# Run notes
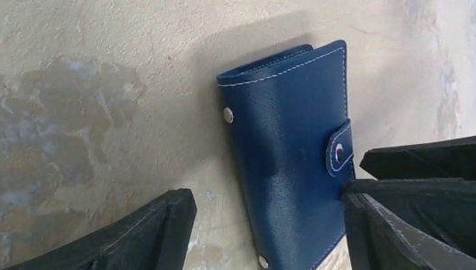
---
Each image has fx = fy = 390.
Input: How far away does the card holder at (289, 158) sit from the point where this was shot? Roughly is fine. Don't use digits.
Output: one hundred sixty-eight millimetres
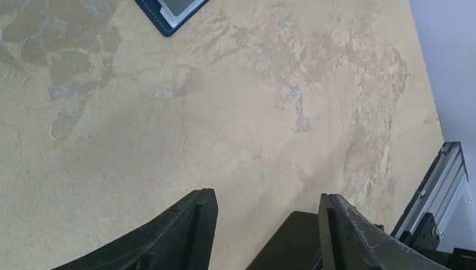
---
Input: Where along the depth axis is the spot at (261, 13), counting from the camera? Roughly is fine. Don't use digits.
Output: three hundred ninety-seven millimetres
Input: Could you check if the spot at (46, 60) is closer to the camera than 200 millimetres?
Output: no
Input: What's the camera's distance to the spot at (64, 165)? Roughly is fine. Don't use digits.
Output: two hundred seventy-five millimetres
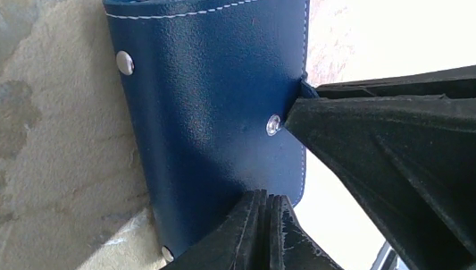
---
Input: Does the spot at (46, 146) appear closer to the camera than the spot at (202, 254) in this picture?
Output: no
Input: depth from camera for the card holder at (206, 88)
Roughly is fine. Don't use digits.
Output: one hundred nineteen millimetres
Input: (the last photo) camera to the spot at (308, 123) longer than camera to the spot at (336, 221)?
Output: no
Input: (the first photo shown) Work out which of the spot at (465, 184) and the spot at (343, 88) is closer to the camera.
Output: the spot at (465, 184)
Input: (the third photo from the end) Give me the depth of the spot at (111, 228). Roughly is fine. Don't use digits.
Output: one hundred four millimetres
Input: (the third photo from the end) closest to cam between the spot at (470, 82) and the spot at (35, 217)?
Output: the spot at (35, 217)
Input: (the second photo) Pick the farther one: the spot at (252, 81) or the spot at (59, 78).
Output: the spot at (252, 81)
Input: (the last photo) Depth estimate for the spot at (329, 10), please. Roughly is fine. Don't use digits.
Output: two hundred eighteen millimetres
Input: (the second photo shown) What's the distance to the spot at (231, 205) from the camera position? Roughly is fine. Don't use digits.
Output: three hundred sixty-six millimetres
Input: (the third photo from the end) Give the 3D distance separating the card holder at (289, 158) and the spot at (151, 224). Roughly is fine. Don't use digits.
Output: seventy-six millimetres
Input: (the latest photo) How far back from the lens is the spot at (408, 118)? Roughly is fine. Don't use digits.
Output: one hundred ten millimetres
